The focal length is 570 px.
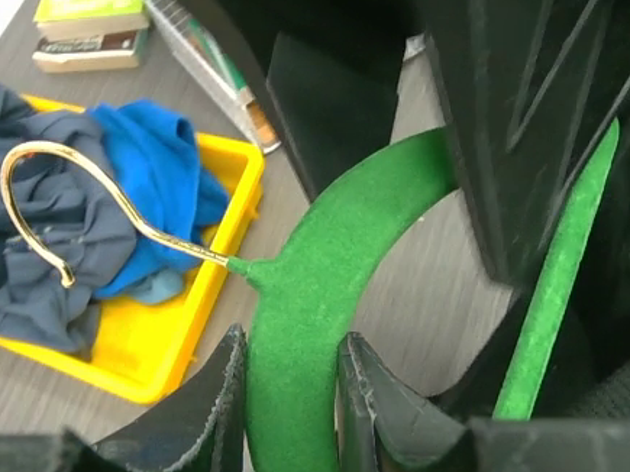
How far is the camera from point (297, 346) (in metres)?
0.133

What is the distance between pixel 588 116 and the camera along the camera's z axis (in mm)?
135

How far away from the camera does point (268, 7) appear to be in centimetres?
16.8

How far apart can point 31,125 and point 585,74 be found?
504 millimetres

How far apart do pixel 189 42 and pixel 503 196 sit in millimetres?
569

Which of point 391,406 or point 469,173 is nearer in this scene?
point 391,406

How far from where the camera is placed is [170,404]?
90mm

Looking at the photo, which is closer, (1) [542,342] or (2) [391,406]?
(2) [391,406]

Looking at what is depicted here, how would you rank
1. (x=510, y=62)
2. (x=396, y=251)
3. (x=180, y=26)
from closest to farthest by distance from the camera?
(x=510, y=62) < (x=396, y=251) < (x=180, y=26)

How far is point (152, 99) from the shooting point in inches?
25.97

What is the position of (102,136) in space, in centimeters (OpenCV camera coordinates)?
(-19.5, -9.0, 52.2)

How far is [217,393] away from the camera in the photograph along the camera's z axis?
95 millimetres

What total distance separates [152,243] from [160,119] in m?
0.118

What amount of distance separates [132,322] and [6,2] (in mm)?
521

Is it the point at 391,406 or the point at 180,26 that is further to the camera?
the point at 180,26

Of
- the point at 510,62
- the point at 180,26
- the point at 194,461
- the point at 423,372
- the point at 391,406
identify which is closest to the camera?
the point at 194,461

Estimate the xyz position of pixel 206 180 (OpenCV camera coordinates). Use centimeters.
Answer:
(-10.2, -5.2, 53.5)

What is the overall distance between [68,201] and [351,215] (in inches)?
16.22

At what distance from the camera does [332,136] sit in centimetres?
18.3

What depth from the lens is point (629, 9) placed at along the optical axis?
13.3 centimetres

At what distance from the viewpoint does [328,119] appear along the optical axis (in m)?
0.182

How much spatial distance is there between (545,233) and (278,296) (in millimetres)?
65

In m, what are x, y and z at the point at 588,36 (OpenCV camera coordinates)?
(0.063, -0.046, 0.132)
